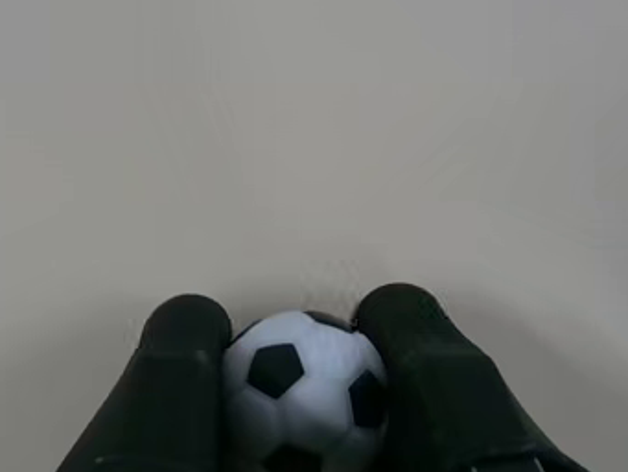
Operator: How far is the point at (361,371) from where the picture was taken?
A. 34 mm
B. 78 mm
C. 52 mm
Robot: B. 78 mm
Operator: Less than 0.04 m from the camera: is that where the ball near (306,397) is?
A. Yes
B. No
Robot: B. No
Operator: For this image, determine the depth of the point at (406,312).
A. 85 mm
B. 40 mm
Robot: A. 85 mm
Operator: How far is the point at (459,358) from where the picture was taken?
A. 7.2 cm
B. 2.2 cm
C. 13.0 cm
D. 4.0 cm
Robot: A. 7.2 cm
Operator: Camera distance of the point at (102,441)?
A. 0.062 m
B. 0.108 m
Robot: A. 0.062 m
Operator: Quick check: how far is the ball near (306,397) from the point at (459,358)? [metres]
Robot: 0.016 m
